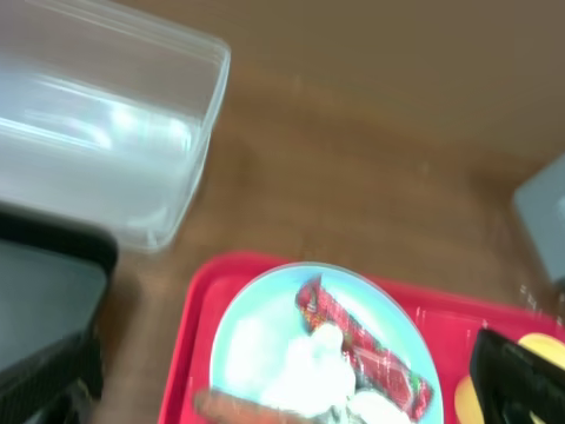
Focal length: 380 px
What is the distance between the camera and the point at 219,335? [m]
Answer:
0.279 metres.
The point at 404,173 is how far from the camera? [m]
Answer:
That's 0.507 metres.
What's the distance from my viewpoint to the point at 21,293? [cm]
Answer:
I'd estimate 27.3 centimetres.
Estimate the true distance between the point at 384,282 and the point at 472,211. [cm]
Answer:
roughly 22.1 centimetres
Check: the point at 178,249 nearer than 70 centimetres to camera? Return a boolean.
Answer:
True
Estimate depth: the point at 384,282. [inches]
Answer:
I'd estimate 14.1 inches.
